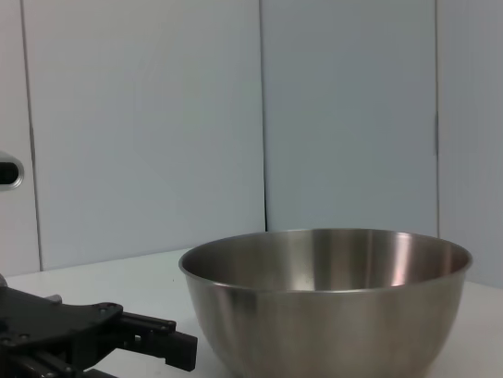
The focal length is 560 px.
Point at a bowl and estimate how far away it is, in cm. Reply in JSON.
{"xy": [331, 314], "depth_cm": 33.3}
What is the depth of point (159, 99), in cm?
88.9
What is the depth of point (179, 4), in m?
0.90
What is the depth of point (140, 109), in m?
0.87
